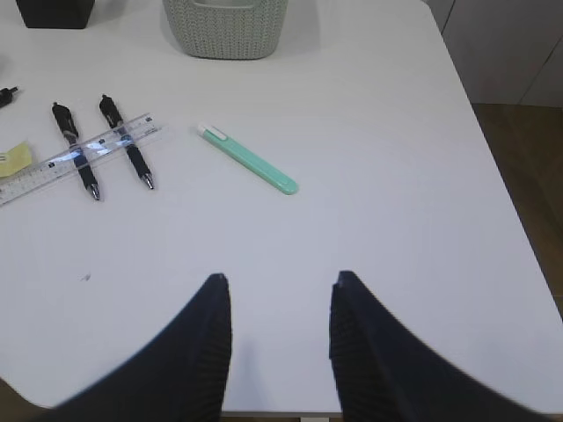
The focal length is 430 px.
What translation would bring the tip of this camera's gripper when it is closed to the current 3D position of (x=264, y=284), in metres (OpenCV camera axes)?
(-0.014, 0.050, 0.238)

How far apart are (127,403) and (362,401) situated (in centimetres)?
4.6

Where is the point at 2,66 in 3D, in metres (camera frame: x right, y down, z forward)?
(-0.330, -0.150, 0.511)

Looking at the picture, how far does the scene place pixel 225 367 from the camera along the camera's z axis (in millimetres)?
108

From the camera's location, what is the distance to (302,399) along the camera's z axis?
1.012 feet

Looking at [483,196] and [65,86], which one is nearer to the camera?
[483,196]

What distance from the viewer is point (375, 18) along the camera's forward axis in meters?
0.631

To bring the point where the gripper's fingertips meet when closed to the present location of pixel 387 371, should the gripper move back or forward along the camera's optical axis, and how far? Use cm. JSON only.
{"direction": "back", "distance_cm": 4.8}

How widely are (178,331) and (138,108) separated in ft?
1.436

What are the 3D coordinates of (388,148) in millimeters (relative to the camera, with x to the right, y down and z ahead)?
(114, -50, 468)

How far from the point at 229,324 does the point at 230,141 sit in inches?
13.72

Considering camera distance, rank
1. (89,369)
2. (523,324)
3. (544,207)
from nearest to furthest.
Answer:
(89,369) → (523,324) → (544,207)

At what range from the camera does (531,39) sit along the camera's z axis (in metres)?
1.439

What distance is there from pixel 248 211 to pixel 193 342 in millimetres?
323

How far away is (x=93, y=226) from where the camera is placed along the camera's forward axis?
1.258ft

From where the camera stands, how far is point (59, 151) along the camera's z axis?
1.430 ft

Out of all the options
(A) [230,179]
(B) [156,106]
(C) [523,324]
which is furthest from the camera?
(B) [156,106]

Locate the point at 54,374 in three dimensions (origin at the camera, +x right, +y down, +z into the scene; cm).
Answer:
(-16.2, 12.7, 30.8)

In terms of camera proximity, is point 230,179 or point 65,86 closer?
point 230,179

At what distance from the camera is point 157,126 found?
46.4 cm

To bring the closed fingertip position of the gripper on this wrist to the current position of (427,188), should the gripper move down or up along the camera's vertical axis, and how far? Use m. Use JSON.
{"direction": "up", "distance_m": 0.031}

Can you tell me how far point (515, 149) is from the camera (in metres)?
1.525

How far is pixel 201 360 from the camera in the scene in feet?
0.256

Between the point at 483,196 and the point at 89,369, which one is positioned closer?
the point at 89,369

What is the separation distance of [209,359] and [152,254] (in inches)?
11.78

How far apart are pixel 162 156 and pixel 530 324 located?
364 mm

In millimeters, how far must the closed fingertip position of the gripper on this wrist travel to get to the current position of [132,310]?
256
